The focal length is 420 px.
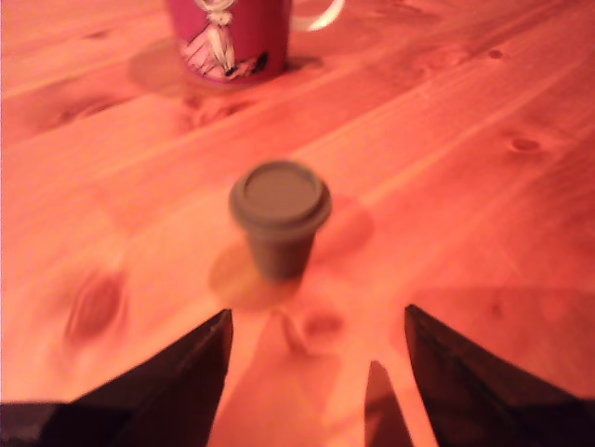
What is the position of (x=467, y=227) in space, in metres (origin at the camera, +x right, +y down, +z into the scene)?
(0.074, 0.000, 0.186)

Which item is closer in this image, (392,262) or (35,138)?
(392,262)

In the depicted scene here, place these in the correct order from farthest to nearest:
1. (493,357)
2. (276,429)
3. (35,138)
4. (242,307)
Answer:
(35,138)
(242,307)
(276,429)
(493,357)

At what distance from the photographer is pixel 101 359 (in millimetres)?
144

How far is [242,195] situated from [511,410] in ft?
0.29

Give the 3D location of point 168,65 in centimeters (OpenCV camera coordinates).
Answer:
(-8.5, -10.5, 27.3)

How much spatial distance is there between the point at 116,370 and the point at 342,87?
0.655ft

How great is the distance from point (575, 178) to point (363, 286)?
0.420ft

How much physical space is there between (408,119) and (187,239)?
0.14m

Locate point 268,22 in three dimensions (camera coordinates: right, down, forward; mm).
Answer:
(-17, -111, 229)

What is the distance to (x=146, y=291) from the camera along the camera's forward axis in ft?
0.53

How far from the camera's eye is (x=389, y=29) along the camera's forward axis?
1.030ft

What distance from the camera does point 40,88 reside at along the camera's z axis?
25.2 centimetres

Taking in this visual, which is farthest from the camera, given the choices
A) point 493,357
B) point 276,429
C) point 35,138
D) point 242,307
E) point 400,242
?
point 35,138

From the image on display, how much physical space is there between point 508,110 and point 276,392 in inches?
8.20

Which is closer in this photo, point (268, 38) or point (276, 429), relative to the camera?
point (276, 429)

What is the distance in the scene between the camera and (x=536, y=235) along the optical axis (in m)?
0.18

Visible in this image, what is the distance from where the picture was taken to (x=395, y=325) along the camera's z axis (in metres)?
0.15

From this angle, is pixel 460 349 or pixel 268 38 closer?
pixel 460 349

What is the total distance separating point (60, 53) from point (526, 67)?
310 mm

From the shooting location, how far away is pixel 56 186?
198 mm

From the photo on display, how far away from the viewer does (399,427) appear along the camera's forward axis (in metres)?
0.13

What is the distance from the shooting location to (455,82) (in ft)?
0.87
